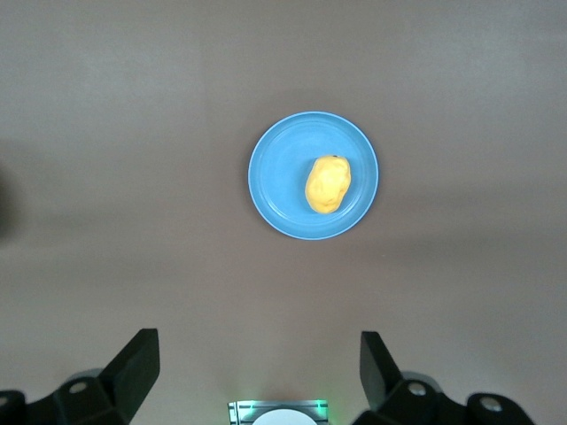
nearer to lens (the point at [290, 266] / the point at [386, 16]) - the point at [386, 16]
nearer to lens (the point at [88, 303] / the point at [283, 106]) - the point at [283, 106]
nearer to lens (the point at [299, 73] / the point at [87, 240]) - the point at [299, 73]
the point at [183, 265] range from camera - 59.1 cm
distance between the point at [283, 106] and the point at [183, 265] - 31.3 cm
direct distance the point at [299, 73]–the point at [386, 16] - 14.4 cm
